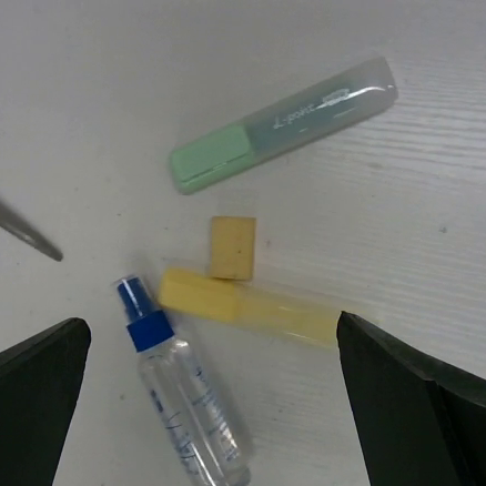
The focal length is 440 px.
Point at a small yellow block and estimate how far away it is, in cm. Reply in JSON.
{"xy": [232, 246], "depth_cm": 22.8}
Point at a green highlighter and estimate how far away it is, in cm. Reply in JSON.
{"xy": [281, 124], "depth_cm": 21.5}
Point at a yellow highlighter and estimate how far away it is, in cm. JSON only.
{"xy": [247, 309], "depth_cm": 22.8}
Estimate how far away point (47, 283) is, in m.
0.272
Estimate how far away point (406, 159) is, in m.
0.215
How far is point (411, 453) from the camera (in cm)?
9.1
